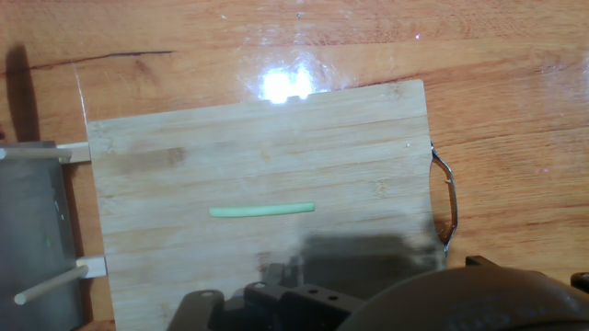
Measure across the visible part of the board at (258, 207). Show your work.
Actual size ≈ 32.2 cm
Edge pixels: (103, 228), (427, 186)
Size in the image = sqrt((427 - 103)^2 + (228 - 186)^2) = 327 px
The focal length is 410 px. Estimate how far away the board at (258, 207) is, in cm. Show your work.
Depth = focal length * actual size / size in the image = 410 * 32.2 / 327 = 40.4 cm
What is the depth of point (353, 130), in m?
0.408
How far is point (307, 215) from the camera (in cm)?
41.0
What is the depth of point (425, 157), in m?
0.408
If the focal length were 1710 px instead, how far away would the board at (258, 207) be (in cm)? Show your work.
Depth = focal length * actual size / size in the image = 1710 * 32.2 / 327 = 168.4 cm
